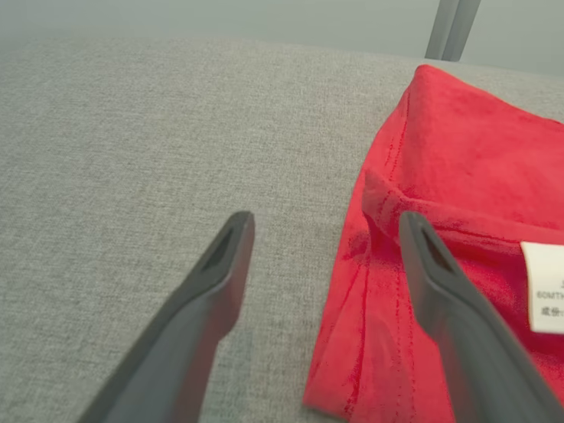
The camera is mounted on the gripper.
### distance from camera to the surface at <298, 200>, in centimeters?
18.6 centimeters.

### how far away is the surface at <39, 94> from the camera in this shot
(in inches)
10.2 inches.

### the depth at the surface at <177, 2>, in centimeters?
62.2 centimeters.

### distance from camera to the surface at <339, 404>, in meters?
0.120 meters.

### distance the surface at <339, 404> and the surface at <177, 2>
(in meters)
0.676 meters.

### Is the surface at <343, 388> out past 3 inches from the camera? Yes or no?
Yes.

